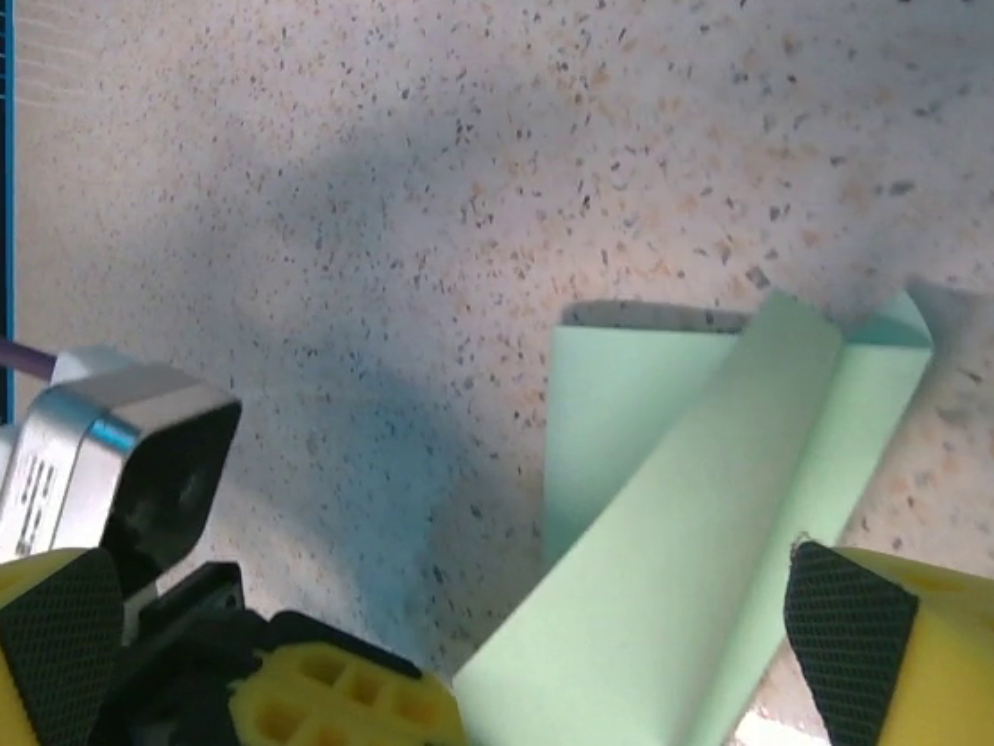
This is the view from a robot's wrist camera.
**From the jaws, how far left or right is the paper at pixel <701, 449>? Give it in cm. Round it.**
Roughly 4 cm right.

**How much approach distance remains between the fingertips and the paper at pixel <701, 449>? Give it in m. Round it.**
Roughly 0.03 m ahead of the tips.

